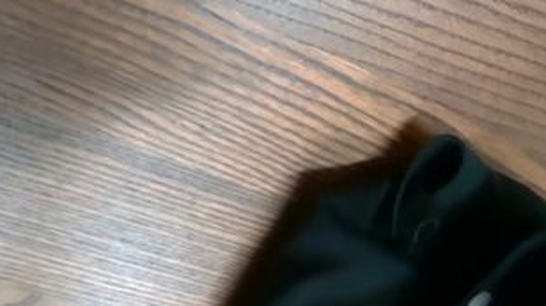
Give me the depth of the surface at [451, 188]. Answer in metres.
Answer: 0.288 m
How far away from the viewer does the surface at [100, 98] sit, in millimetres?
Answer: 248 mm
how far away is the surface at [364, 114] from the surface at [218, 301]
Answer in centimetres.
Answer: 12.6 cm
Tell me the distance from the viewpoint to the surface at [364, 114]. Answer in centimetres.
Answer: 27.9 cm
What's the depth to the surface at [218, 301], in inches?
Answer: 12.1 in
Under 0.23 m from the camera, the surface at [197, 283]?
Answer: No
